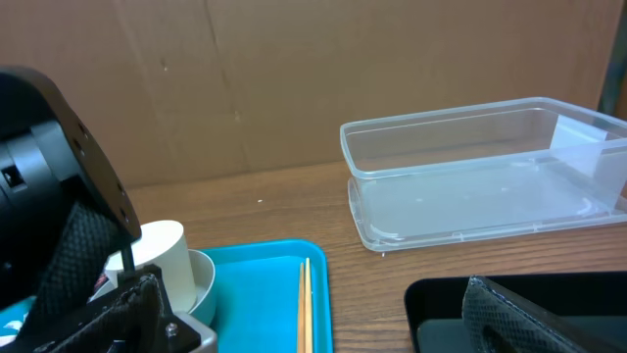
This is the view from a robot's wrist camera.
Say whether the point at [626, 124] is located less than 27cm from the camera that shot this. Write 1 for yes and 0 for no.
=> 0
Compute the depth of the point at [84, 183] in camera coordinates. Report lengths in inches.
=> Roughly 3.4in
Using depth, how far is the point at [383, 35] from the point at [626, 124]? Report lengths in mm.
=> Roughly 340mm
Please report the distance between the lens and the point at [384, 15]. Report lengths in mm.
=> Roughly 515mm
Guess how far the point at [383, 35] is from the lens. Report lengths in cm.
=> Roughly 52.9cm
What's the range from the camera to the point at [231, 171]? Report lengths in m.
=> Roughly 0.651m
